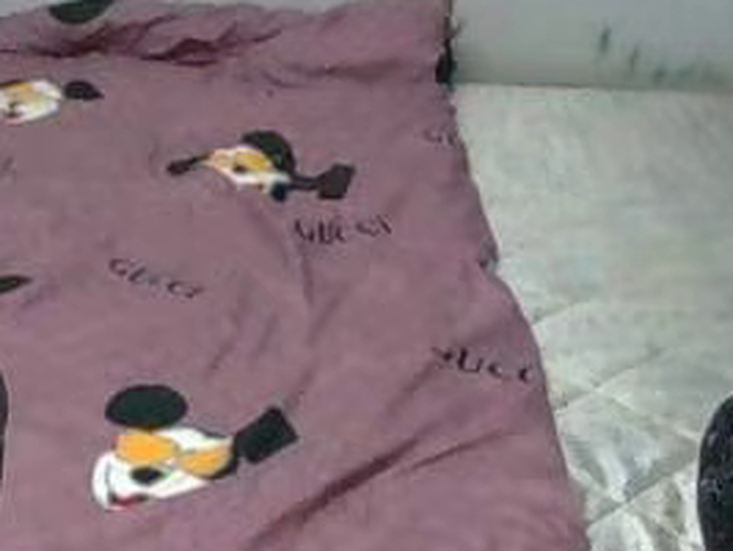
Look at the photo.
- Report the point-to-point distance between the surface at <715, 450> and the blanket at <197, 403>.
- 680 millimetres.
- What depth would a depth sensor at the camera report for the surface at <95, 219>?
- 1017 millimetres.
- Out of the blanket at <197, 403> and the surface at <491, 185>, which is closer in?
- The blanket at <197, 403>.
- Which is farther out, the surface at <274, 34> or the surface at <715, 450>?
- The surface at <274, 34>.
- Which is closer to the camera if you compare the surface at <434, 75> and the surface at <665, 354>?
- The surface at <665, 354>.
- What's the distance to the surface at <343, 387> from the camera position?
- 780 millimetres.
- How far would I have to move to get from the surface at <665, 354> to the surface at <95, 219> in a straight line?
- 509 millimetres.
